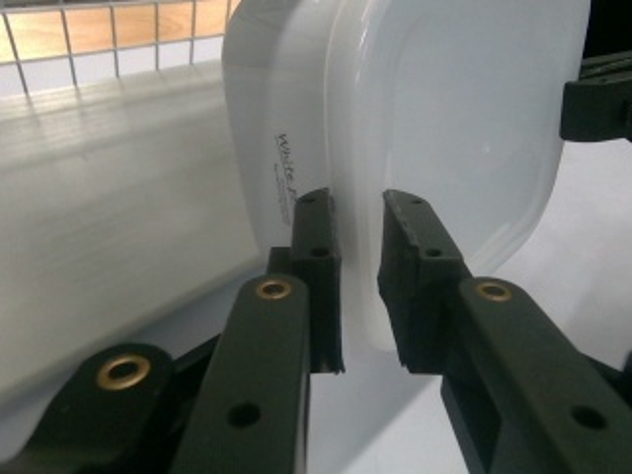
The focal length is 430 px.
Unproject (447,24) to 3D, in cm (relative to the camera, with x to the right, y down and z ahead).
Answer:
(3.7, -5.9, 11.8)

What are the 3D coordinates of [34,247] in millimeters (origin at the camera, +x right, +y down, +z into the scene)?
(-120, 5, 185)

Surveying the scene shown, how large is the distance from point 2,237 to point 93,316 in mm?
55

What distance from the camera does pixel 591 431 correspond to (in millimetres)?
47

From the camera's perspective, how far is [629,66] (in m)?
0.162

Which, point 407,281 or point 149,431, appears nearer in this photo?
point 149,431

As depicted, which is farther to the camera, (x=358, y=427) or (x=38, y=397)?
(x=358, y=427)

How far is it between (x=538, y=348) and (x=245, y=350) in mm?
41

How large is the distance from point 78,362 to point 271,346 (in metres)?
0.138

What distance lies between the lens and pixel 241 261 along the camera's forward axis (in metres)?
0.210

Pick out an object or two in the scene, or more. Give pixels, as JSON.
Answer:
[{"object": "container", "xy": [445, 119]}]

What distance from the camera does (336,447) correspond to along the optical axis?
18.4 cm

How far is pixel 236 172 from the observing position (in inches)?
9.56

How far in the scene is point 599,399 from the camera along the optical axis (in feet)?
0.164

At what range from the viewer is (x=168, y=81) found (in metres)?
0.281

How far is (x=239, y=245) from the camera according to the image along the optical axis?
0.215 meters

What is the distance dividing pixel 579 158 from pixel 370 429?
0.348m

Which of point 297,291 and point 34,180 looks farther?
point 34,180
